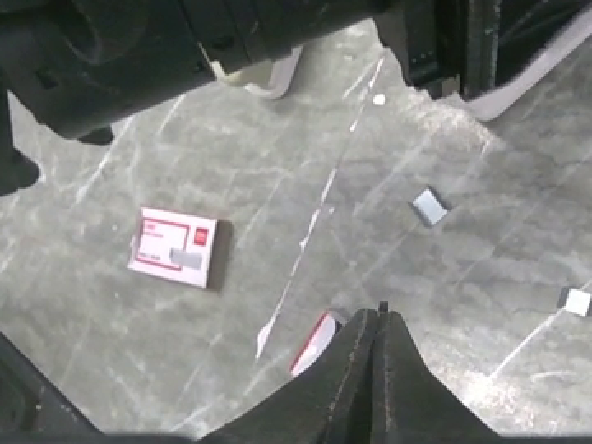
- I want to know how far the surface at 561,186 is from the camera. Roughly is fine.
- The depth is 10in.
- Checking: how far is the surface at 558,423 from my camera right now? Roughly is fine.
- 10in.
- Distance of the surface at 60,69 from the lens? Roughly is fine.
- 7in.
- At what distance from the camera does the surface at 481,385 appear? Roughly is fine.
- Close to 11in.
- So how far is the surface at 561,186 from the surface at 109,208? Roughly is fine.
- Somewhere around 12in.
